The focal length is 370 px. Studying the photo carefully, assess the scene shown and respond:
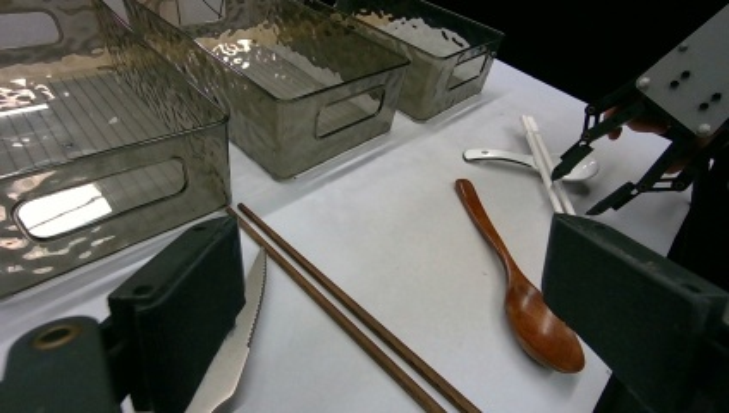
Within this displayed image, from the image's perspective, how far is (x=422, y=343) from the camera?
0.762 feet

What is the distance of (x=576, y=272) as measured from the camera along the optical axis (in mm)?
81

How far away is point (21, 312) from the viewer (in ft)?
0.67

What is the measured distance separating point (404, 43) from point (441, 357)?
30.3 cm

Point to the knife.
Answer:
[231,343]

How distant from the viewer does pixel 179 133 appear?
217mm

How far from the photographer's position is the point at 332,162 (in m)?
0.34

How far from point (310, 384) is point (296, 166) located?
6.83 inches

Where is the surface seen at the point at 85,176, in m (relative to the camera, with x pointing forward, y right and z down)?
(0.193, -0.145, -0.016)

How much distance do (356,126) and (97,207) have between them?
8.37 inches

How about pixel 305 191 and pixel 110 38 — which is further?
pixel 110 38

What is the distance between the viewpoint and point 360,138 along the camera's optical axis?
1.180 feet

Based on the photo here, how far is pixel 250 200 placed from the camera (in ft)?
0.96

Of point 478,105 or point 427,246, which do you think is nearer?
point 427,246

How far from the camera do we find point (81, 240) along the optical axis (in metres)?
0.21

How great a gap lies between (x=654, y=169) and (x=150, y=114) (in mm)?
435

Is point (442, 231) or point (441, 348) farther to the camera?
point (442, 231)

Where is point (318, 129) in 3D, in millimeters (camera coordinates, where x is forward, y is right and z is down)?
(316, -38, -65)
